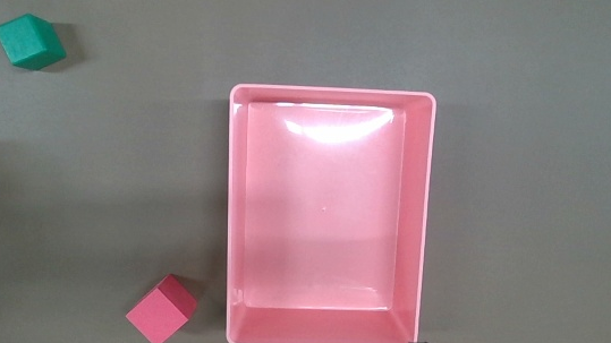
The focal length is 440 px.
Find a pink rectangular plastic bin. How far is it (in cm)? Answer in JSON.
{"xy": [331, 162], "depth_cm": 61.3}
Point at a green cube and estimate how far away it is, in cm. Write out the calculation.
Location: (28, 37)
Edges: (6, 54), (54, 30)
Span in pixels = √((54 − 6)² + (54 − 30)²) = 54 px
Actual span ≈ 6.4 cm
Distance = focal length × actual span / span in pixels = 440 × 6.4 / 54 = 52.1 cm
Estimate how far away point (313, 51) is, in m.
0.592
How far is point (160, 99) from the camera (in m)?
0.597
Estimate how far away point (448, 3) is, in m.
0.587
